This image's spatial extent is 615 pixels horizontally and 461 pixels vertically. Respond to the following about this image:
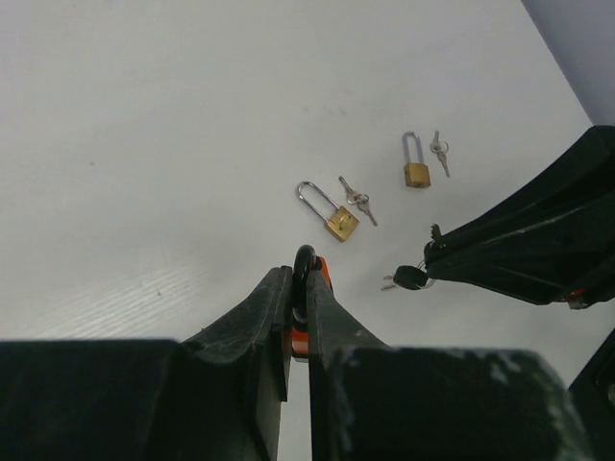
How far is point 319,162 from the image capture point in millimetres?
407

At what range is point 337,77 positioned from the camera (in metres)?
0.445

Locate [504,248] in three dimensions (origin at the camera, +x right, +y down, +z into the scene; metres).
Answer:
(0.114, 0.008, 0.220)

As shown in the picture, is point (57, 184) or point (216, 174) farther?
point (216, 174)

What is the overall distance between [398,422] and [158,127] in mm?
369

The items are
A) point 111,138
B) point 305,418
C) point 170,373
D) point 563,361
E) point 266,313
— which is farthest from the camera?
point 563,361

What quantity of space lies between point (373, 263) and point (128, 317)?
0.240 meters

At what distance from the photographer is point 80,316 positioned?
0.290 meters

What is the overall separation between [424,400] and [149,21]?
1.442 feet

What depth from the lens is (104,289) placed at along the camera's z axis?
0.986 ft

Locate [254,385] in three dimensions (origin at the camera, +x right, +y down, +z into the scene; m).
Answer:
(-0.008, 0.020, 0.050)

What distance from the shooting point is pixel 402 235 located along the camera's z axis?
0.428m

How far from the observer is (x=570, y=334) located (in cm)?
50.0

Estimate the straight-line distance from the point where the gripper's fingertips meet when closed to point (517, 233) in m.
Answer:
0.142

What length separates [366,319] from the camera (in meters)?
0.386

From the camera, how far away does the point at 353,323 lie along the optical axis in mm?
89

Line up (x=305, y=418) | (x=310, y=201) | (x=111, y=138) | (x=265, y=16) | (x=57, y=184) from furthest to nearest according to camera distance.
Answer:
1. (x=265, y=16)
2. (x=310, y=201)
3. (x=111, y=138)
4. (x=57, y=184)
5. (x=305, y=418)

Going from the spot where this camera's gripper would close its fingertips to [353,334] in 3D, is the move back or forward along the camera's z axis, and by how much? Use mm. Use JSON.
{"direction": "back", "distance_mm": 68}

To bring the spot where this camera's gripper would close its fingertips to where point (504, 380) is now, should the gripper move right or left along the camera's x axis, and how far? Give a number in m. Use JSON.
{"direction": "right", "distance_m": 0.021}

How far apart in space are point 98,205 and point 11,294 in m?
0.090

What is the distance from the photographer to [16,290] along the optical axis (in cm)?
27.8

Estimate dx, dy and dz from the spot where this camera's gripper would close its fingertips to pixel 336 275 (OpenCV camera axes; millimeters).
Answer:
(30, 26, 235)

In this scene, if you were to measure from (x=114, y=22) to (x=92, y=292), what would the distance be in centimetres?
25.5

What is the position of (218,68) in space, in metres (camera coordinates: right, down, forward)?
(-0.096, -0.171, 0.386)

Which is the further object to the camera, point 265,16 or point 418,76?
point 418,76

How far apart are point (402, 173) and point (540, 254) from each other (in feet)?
0.834
